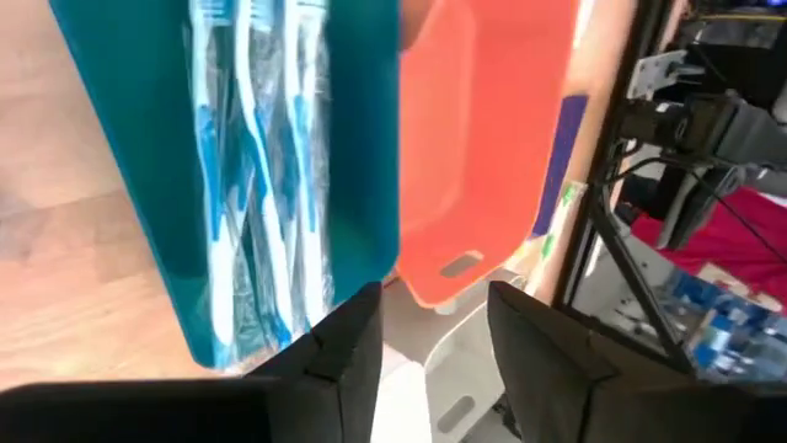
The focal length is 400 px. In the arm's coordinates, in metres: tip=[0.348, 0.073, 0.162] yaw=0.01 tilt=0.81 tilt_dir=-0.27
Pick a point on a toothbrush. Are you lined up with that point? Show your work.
Toothbrush: pixel (258, 25)
Spot straight below the gripper: (256, 187)
Error right in the image ≈ 0.021 m
Error up in the image ≈ 0.060 m
Image right, in the arm's axes = (cos(yaw), sin(yaw)) = (cos(0.01), sin(0.01)) = (1.000, 0.010)
Image up, in the arm's axes = (-sin(yaw), cos(yaw)) = (-0.010, 1.000)
Move = error right × image right + error up × image up = 0.021 × (1.000, 0.010) + 0.060 × (-0.010, 1.000) = (0.020, 0.060) m
Target = tip + move = (0.348, 0.073) + (0.020, 0.060) = (0.368, 0.133) m
Length of the move = √(0.020² + 0.060²) = 0.063 m
Lined up (within 0.02 m)? 0.063 ≥ 0.02, so no
